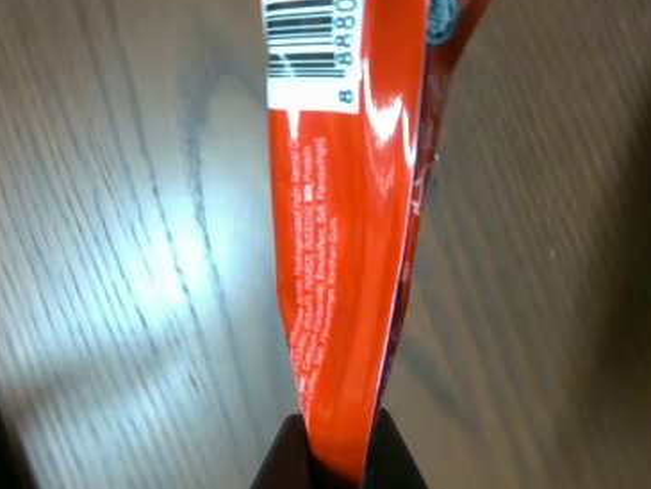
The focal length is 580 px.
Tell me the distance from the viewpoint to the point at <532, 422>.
Its depth is about 8.8 inches.
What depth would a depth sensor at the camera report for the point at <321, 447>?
Maybe 2.8 inches.
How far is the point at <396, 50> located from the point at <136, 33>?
Looks like 8.7 inches.
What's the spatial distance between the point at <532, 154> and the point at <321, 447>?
Around 7.1 inches.
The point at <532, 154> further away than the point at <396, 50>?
yes
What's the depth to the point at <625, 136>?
It's roughly 8.5 inches from the lens.
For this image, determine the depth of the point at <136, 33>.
It's roughly 10.0 inches from the lens.
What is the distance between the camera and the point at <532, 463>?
About 8.8 inches.
